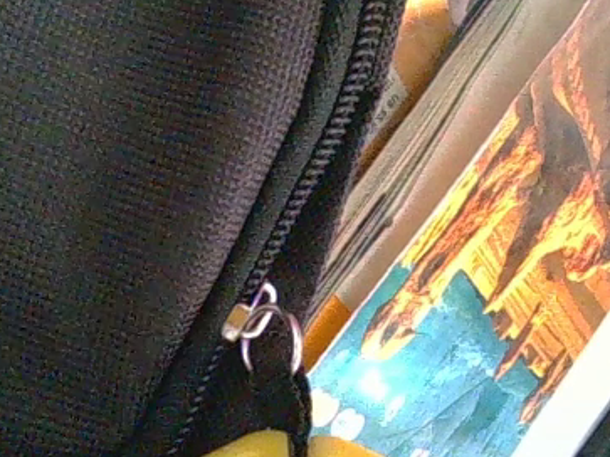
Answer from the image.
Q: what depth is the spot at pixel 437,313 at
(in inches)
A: 8.2 inches
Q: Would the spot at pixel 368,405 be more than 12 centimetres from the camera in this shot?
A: yes
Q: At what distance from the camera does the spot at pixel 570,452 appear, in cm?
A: 38.5 centimetres
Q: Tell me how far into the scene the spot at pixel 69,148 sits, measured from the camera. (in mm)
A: 108 millimetres
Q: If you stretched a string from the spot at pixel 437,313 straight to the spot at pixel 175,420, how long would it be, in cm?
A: 11.4 centimetres
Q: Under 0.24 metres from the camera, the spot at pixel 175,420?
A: yes
